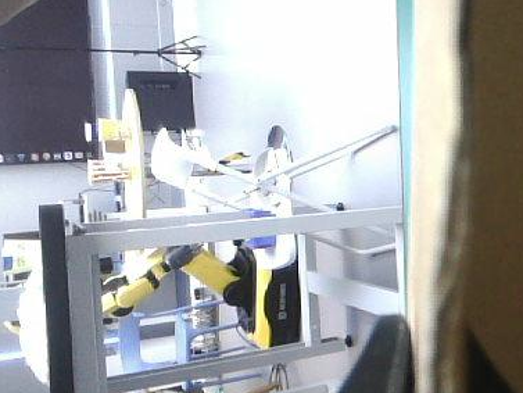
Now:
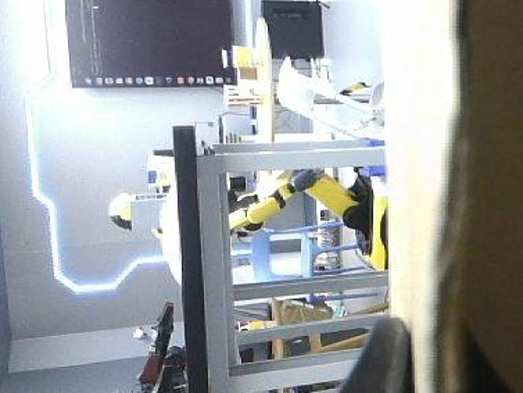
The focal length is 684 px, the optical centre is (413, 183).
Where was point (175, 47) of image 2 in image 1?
[29, 122]
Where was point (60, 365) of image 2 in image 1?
out of view
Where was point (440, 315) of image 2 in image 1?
moved
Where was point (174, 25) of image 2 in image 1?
[28, 99]
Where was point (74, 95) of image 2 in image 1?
out of view
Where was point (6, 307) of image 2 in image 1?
out of view
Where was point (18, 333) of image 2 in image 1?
out of view
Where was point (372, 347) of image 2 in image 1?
on the gripper
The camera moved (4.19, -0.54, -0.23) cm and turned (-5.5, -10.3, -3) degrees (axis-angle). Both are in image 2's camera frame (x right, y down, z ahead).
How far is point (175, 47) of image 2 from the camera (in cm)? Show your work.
Same point in image 1: (29, 122)
Lens distortion: too large to triangulate
Depth by eye ≈ 430.4 cm
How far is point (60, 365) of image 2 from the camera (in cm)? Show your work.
Same point in image 1: out of view, so can't triangulate
Depth by eye ≈ 456.1 cm
